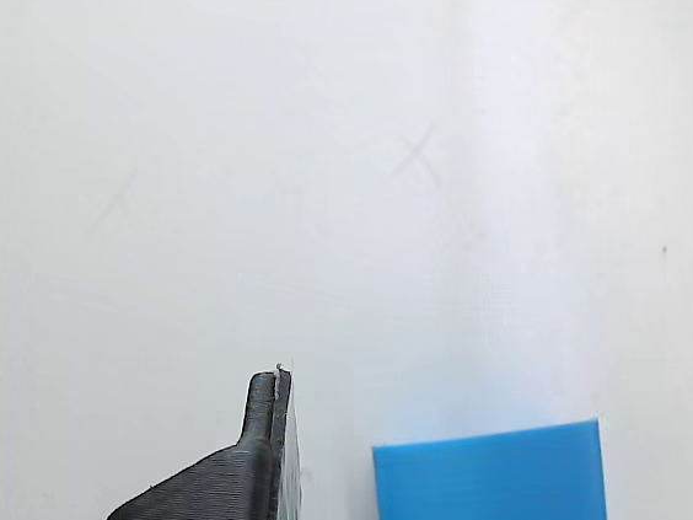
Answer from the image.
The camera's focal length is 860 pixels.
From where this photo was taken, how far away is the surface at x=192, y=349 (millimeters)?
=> It's roughly 238 millimeters from the lens.
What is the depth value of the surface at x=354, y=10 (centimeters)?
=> I'd say 26.4 centimeters.
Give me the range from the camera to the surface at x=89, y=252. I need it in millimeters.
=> Roughly 246 millimeters from the viewpoint.
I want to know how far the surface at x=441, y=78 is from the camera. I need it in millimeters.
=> The camera is 257 millimeters from the surface at x=441, y=78.
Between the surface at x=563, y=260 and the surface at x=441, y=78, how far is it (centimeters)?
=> About 6.7 centimeters, straight-line.
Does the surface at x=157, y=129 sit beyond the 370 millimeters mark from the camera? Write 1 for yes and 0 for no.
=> 0
